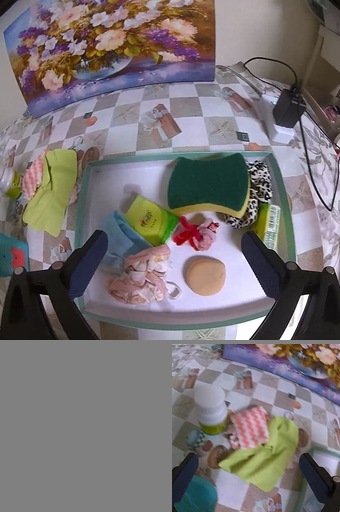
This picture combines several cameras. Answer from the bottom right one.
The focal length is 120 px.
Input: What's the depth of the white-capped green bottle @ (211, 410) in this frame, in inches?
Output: 6.8 in
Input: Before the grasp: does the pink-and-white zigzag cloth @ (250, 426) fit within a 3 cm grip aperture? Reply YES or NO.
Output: NO
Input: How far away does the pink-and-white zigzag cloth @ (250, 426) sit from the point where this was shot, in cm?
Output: 23.4 cm
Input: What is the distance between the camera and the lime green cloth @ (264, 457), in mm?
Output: 228 mm
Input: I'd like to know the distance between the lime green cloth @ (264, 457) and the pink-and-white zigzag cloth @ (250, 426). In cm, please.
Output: 6.8 cm
